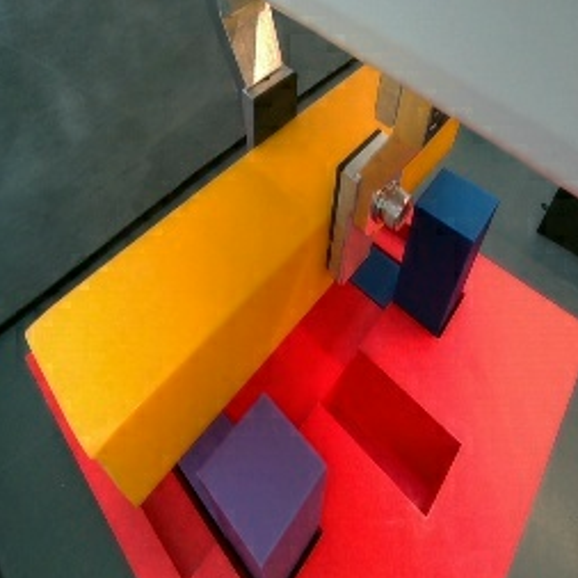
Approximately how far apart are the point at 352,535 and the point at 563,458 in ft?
0.516

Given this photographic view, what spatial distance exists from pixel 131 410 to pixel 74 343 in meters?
0.023

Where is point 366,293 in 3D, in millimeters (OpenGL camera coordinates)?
(50, -2, -231)

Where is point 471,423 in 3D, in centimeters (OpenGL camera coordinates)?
(9.1, -5.0, -17.8)

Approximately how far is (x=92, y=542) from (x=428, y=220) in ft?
0.738

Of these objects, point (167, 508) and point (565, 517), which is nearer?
point (167, 508)

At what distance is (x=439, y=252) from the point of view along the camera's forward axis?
17.5 centimetres

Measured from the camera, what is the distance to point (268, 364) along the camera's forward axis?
0.206 metres

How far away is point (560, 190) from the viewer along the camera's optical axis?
292 mm

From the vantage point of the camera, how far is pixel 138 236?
0.324 m

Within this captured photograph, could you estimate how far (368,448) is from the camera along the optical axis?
0.215 metres

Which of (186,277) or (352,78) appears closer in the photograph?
(186,277)

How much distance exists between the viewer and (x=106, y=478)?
16.5 centimetres

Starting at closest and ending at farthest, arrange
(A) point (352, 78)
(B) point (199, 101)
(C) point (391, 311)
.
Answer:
(A) point (352, 78)
(C) point (391, 311)
(B) point (199, 101)

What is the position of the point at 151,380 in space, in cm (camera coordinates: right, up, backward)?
(-3.4, -1.7, -8.9)

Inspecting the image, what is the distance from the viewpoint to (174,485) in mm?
173

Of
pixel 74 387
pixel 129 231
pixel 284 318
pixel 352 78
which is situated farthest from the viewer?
pixel 129 231

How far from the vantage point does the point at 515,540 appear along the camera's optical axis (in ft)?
0.499

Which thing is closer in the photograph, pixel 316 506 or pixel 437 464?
pixel 316 506

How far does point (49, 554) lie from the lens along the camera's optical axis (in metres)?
0.197

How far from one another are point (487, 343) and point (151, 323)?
0.597 feet

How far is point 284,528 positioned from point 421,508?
12.3 centimetres

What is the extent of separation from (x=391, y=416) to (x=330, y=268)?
0.103 meters
